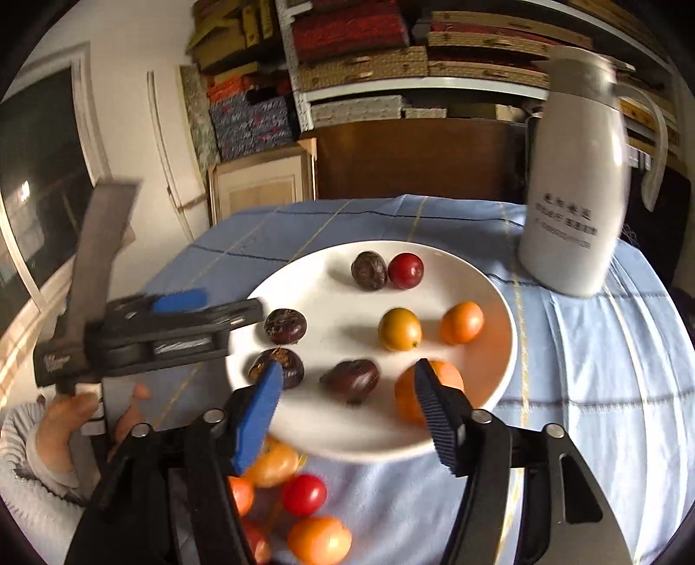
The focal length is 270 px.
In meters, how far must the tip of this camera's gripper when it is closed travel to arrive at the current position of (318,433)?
0.075

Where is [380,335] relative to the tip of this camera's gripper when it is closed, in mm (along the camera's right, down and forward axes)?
(25, -3, 92)

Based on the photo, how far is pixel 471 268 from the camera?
0.853 feet

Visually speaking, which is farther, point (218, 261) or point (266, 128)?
point (266, 128)

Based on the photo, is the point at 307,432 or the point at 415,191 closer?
the point at 307,432

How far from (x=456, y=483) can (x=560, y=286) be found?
0.258 m

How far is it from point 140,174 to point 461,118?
1441mm

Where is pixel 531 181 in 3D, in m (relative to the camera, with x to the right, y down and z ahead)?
(0.227, -0.143, 0.255)

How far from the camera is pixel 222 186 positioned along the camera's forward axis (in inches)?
47.83

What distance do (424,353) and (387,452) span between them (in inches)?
4.26

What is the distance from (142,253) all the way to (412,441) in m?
1.384

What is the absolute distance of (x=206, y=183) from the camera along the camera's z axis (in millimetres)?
1272

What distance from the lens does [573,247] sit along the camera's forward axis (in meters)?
0.217

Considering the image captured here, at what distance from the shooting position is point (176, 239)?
1180 millimetres

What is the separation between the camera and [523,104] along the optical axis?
71.0cm

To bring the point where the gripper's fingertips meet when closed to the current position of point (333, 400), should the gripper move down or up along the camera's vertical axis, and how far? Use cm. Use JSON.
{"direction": "down", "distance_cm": 4.6}

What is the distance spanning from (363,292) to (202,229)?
4.572 ft

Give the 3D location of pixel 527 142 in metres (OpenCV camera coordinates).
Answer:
(0.642, -0.550, 0.684)

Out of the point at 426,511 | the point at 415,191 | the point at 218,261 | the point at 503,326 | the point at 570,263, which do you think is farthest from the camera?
the point at 415,191

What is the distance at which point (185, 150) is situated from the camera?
3.519ft

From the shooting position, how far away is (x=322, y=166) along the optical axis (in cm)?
106.9

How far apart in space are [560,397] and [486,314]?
0.107 metres

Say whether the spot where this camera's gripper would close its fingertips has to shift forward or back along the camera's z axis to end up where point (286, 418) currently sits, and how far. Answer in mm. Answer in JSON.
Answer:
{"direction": "forward", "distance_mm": 45}

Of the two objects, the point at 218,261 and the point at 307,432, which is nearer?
the point at 307,432

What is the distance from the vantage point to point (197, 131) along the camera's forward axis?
1.099 m

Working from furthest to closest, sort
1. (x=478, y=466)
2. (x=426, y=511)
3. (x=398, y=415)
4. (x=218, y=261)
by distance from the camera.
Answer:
(x=218, y=261) > (x=398, y=415) > (x=426, y=511) > (x=478, y=466)

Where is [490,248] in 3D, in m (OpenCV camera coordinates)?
(0.202, -0.068, 0.342)
